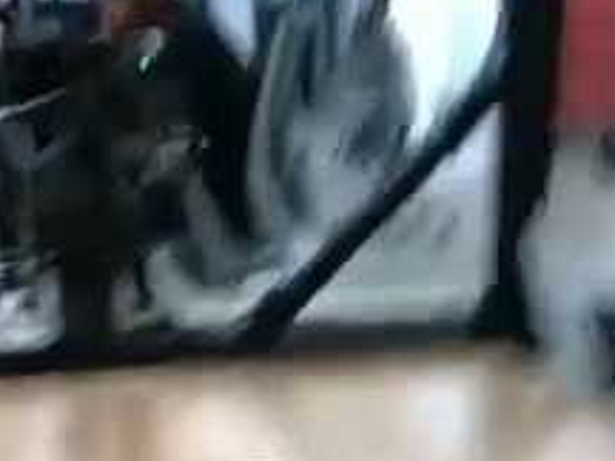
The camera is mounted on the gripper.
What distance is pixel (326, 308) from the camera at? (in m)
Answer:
0.839
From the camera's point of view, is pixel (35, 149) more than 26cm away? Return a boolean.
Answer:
True
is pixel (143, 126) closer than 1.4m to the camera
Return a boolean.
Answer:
True
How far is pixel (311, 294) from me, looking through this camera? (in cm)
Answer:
79.2
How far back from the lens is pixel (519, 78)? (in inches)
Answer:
31.5
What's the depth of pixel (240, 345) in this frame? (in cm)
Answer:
78.2
